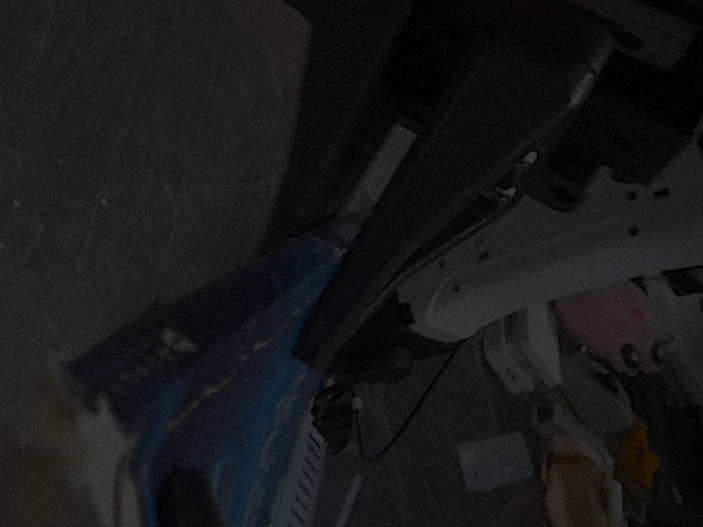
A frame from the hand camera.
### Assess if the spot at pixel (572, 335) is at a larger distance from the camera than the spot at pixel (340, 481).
Yes.

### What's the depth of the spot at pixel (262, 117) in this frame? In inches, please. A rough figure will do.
29 in.

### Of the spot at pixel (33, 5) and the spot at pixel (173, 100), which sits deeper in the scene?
The spot at pixel (173, 100).

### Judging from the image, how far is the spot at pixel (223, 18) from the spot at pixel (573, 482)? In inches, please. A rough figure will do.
24 in.

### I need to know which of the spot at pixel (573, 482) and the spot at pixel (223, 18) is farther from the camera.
The spot at pixel (573, 482).

